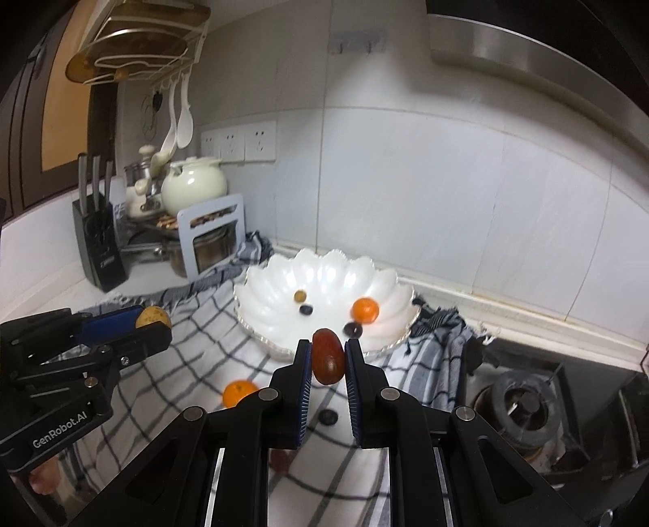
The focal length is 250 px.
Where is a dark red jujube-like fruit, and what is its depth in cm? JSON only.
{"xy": [327, 357], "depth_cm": 11.7}
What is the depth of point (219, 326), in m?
0.394
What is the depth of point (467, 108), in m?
0.302
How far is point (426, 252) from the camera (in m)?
0.455
